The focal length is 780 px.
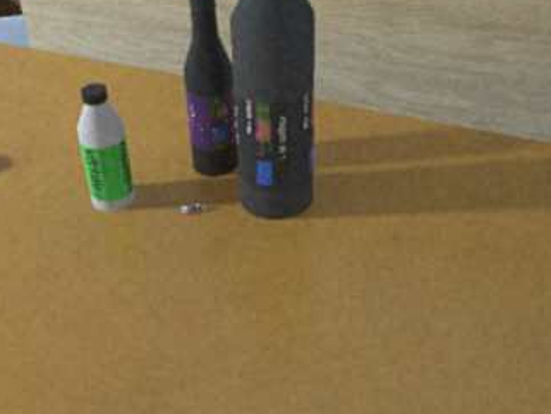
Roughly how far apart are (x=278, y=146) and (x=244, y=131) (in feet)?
0.14

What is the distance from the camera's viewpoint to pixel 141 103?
1170mm

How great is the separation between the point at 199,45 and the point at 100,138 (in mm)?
158

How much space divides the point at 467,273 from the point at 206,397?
0.31 meters

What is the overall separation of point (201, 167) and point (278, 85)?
0.710 feet

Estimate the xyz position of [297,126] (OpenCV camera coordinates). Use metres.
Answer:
(0.023, -0.087, 0.867)

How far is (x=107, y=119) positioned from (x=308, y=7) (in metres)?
0.26

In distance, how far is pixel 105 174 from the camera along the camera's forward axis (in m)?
0.92

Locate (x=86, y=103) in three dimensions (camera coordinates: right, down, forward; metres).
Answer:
(-0.215, -0.118, 0.882)

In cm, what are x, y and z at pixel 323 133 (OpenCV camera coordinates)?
(6.4, -10.0, 108.5)

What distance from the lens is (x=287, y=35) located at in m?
0.80

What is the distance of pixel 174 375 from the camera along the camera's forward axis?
2.427 ft

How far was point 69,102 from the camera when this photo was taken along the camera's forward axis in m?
1.18

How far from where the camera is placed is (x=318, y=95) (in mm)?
1304

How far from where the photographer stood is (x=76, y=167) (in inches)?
40.82

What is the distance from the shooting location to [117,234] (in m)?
0.92

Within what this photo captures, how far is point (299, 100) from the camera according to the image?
850 millimetres
